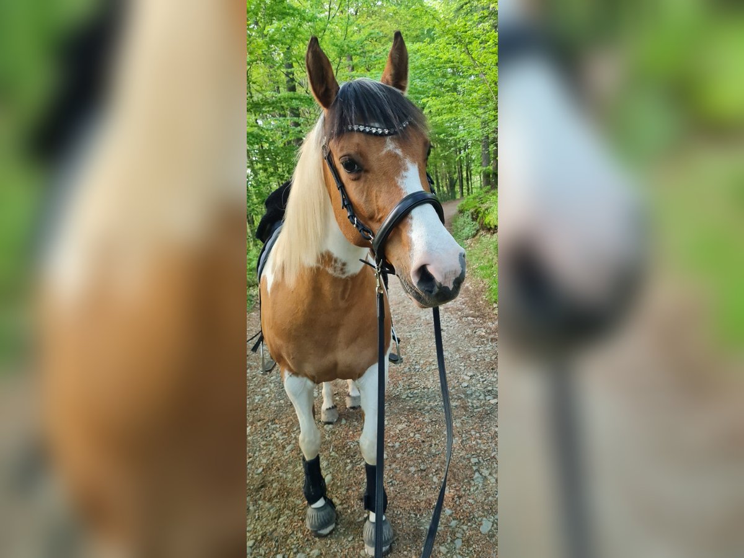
Give me a length estimate for the black leg wrap at (372, 490). Report lengths in metres. A rough figure will do. Use a full sentence.
=> The real-world length of the black leg wrap at (372, 490) comes to approximately 0.2 m.
